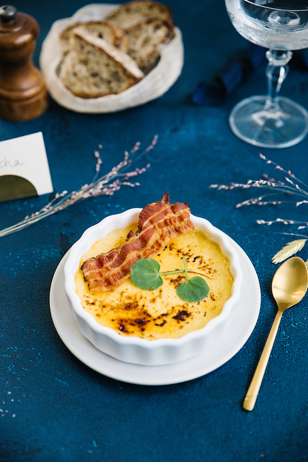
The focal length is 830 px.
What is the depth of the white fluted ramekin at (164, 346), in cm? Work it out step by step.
Endpoints: (65, 286), (240, 286)
Physical size: about 12.7 cm
Apparent size = 240 - 65 = 175 px
Distance from the camera = focal length * physical size / apparent size = 830 * 12.7 / 175 = 60.2 cm
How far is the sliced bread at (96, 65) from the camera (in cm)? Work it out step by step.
Endpoints: (69, 31), (142, 78)
Physical size: about 8.7 cm
Apparent size = sqrt((142 - 69)^2 + (78 - 31)^2) = 87 px
Distance from the camera = focal length * physical size / apparent size = 830 * 8.7 / 87 = 83.0 cm
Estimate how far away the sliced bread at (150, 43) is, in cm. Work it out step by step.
Endpoints: (147, 20), (147, 73)
Physical size: about 5.5 cm
Apparent size = 73 - 20 = 53 px
Distance from the camera = focal length * physical size / apparent size = 830 * 5.5 / 53 = 86.1 cm
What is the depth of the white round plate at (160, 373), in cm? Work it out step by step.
Endpoints: (49, 307), (260, 307)
Physical size: about 15.6 cm
Apparent size = 260 - 49 = 211 px
Distance from the camera = focal length * physical size / apparent size = 830 * 15.6 / 211 = 61.4 cm
